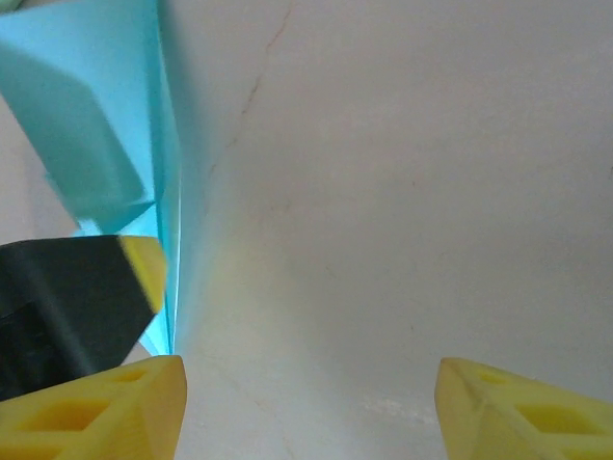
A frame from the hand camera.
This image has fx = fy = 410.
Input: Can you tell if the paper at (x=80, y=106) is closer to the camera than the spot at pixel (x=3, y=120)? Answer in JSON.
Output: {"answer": true}
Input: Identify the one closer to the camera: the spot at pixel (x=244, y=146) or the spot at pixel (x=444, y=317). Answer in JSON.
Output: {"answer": "spot at pixel (x=444, y=317)"}
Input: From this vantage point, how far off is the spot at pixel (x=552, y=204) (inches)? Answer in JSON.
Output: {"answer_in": 4.4}
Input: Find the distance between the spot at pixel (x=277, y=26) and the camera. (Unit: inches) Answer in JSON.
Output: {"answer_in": 6.3}
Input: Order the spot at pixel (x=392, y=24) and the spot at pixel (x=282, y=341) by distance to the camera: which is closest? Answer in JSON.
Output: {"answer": "spot at pixel (x=392, y=24)"}
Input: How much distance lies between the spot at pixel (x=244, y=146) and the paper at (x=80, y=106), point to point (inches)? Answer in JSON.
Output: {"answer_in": 3.2}
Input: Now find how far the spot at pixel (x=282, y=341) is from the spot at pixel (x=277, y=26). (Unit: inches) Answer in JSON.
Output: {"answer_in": 5.2}
